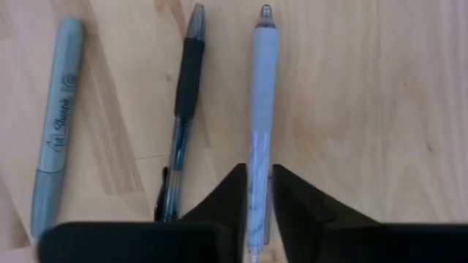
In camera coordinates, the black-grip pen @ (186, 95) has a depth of 12.1 centimetres.
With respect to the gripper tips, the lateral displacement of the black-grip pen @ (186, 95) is 3.6 centimetres left.
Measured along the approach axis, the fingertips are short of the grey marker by 2.7 centimetres.
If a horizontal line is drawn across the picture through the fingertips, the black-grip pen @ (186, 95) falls above it.
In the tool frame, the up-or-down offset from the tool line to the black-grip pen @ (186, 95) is 3.1 centimetres up.
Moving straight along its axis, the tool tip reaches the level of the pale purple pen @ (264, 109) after 1.6 centimetres.
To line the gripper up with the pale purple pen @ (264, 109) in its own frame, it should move 0.4 centimetres right and 2.6 centimetres up.
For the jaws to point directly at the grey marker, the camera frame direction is up.
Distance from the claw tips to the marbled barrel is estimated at 1.3 centimetres.
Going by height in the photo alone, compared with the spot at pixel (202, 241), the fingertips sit higher.
